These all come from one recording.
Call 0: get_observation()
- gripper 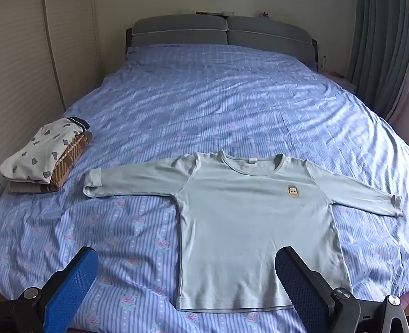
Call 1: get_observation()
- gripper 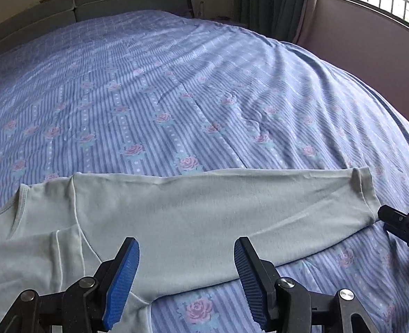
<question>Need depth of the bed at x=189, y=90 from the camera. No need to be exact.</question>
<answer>Roughly 33 centimetres.</answer>
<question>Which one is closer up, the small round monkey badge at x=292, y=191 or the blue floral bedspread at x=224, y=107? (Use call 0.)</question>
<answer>The small round monkey badge.</answer>
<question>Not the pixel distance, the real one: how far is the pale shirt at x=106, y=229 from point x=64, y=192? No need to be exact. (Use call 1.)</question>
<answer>Roughly 6 centimetres.</answer>
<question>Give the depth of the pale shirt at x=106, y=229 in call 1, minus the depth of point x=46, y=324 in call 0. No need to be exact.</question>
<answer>12 centimetres.</answer>
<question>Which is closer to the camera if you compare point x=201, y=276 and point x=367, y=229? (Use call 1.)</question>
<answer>Point x=201, y=276.</answer>
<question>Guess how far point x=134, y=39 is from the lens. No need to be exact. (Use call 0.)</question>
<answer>Roughly 171 centimetres.</answer>
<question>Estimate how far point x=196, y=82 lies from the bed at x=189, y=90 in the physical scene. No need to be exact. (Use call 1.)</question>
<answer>Roughly 3 centimetres.</answer>
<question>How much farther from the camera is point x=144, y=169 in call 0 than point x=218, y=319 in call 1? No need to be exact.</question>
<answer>37 centimetres.</answer>
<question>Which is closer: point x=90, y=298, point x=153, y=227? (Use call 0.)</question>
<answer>Point x=90, y=298.</answer>
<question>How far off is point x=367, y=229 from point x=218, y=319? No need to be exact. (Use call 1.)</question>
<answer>Roughly 20 centimetres.</answer>
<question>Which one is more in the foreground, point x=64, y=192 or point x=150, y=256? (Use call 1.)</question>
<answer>Point x=150, y=256.</answer>
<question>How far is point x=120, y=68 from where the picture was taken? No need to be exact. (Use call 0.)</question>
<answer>Roughly 139 centimetres.</answer>
